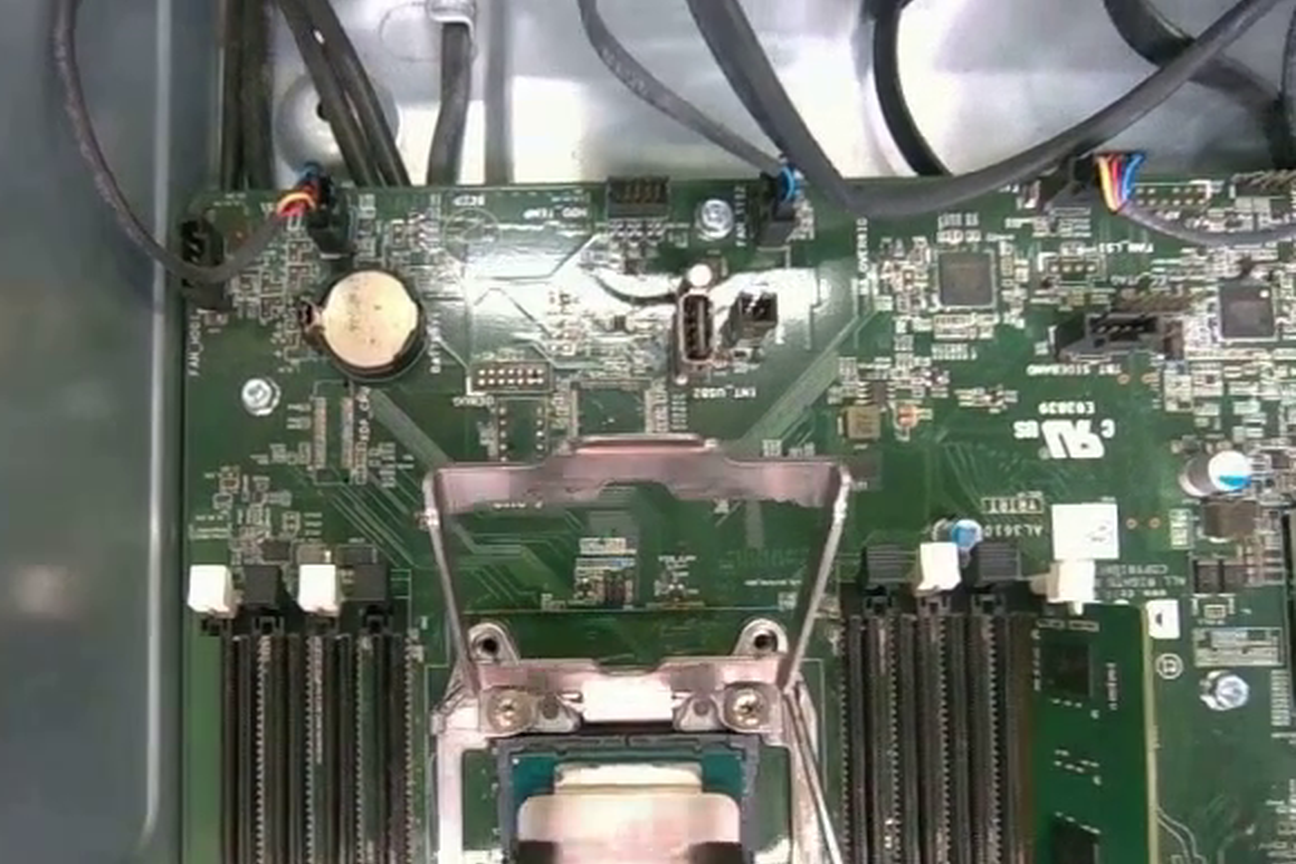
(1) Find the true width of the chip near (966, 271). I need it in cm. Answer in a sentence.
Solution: The chip near (966, 271) is roughly 1.2 centimeters across.
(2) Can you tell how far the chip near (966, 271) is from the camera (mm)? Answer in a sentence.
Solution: The range from the camera to the chip near (966, 271) is 182 millimeters.
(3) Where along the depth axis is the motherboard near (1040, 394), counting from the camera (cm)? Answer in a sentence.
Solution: The motherboard near (1040, 394) has a depth from the camera of 18.1 centimeters.
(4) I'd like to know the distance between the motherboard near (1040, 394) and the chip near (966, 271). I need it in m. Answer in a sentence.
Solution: The Euclidean distance from the motherboard near (1040, 394) to the chip near (966, 271) measures 0.030 meters.
